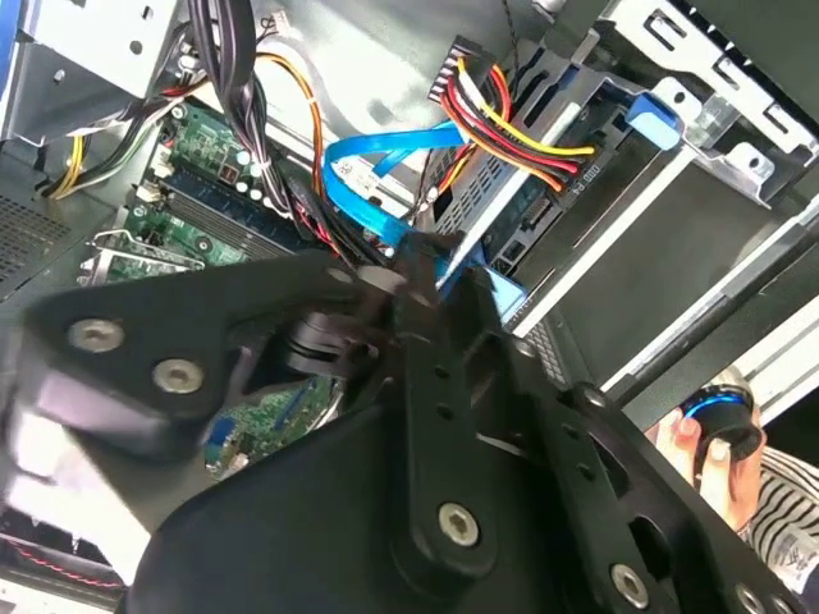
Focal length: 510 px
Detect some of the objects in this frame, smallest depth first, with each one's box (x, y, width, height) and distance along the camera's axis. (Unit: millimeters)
black cable bundle: [188, 0, 106, 219], 187 mm
black cable bundle: [282, 160, 107, 109], 266 mm
black cable bundle: [77, 101, 88, 83], 294 mm
green circuit board: [165, 104, 90, 81], 300 mm
green circuit board: [107, 202, 224, 260], 425 mm

